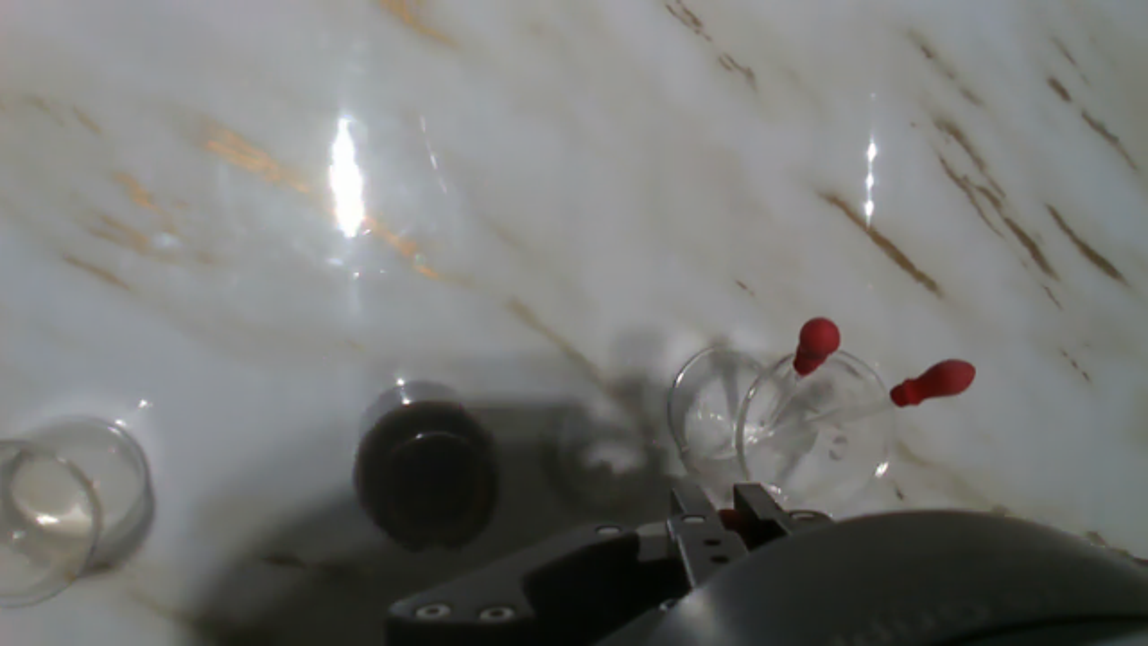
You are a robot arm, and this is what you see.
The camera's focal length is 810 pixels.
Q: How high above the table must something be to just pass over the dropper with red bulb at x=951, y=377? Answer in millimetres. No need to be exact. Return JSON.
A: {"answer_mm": 122}
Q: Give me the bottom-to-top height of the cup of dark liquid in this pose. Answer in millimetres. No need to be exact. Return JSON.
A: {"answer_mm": 100}
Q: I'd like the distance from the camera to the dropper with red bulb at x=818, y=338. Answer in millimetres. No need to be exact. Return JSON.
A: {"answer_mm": 292}
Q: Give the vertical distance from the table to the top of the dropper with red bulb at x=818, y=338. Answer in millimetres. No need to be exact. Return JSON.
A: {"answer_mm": 122}
